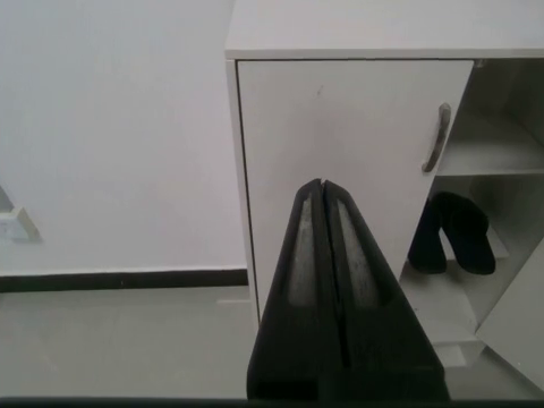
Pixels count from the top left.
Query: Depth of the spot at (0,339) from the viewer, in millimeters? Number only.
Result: 1094
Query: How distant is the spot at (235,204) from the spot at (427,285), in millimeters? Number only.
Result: 574
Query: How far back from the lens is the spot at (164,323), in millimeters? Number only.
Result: 1108
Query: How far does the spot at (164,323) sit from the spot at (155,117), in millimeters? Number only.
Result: 626
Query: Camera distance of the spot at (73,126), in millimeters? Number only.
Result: 814
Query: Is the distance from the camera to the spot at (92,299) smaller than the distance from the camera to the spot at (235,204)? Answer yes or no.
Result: no
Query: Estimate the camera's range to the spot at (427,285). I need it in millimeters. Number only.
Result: 998
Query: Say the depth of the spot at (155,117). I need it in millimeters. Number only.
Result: 800
